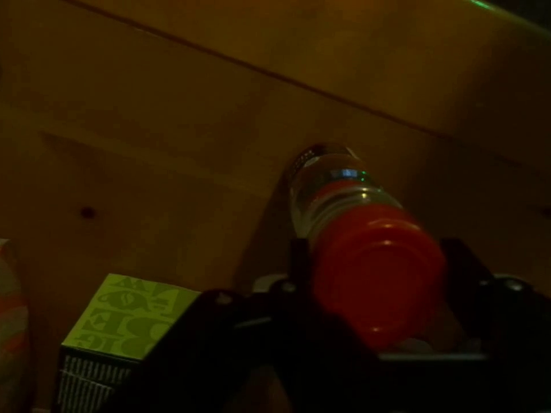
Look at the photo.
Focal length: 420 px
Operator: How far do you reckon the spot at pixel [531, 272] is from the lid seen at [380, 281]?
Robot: 0.238 m
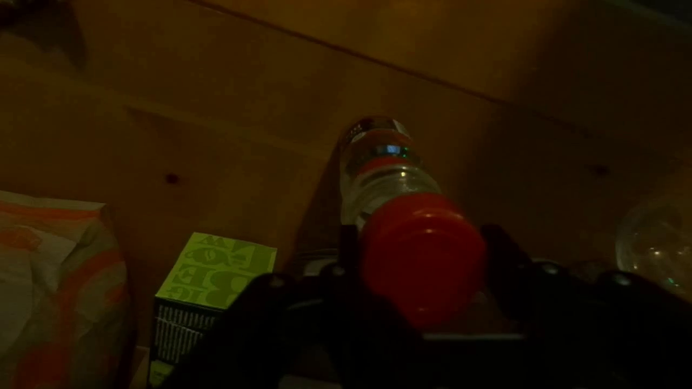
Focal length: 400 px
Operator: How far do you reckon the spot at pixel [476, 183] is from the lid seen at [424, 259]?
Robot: 0.177 m
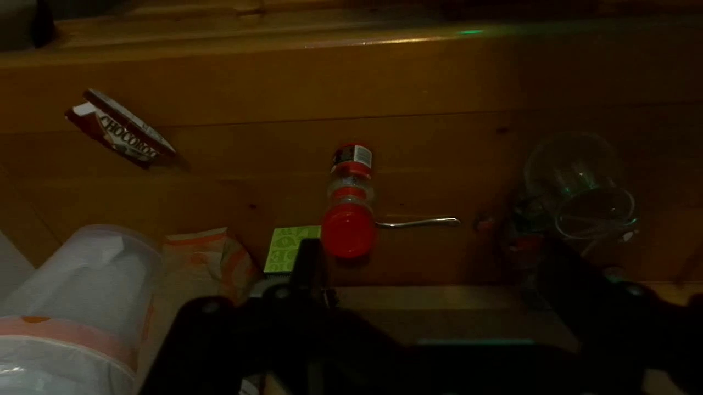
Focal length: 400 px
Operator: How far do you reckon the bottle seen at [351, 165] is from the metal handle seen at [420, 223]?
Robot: 0.155 m
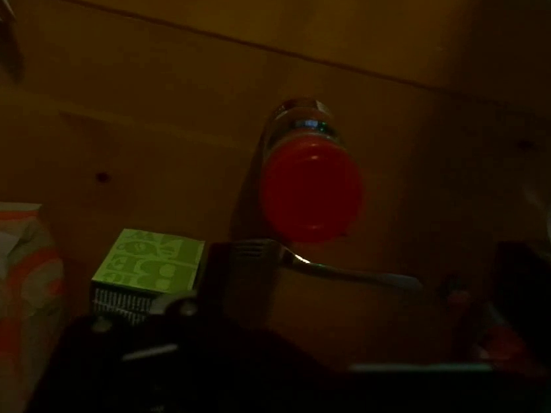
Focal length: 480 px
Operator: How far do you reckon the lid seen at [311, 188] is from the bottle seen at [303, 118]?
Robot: 0.073 m
